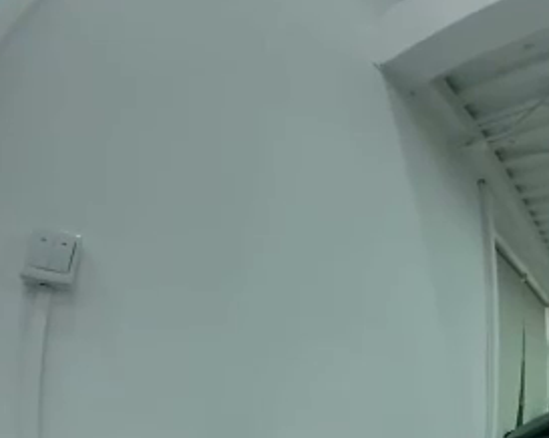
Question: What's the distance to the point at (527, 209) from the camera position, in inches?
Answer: 82.2

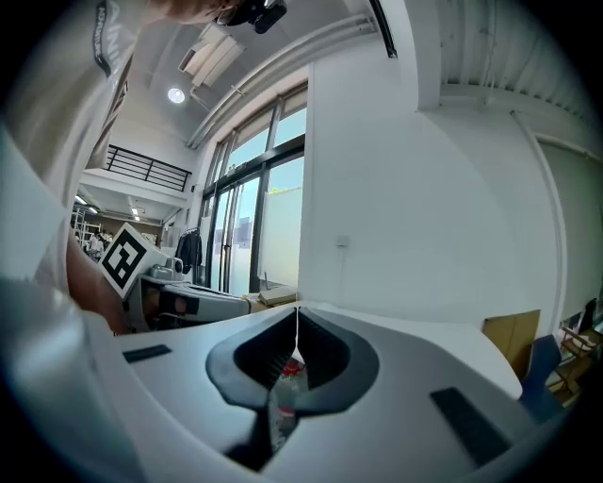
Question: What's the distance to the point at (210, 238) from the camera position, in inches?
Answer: 113.7

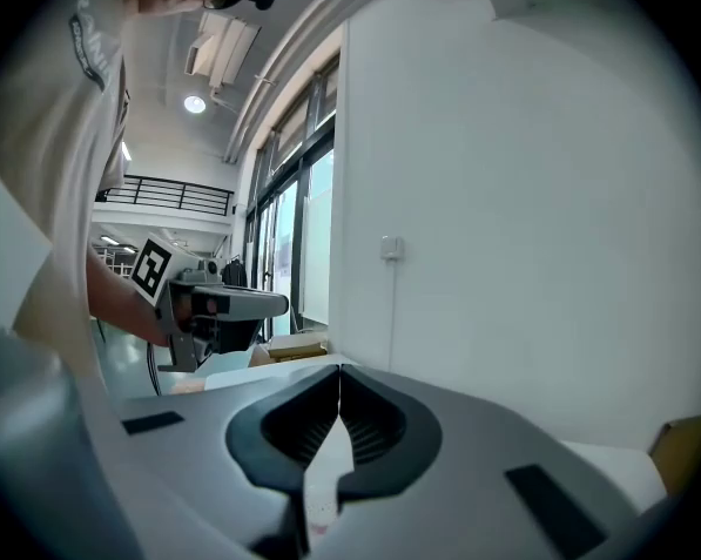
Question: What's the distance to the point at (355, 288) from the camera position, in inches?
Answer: 32.0

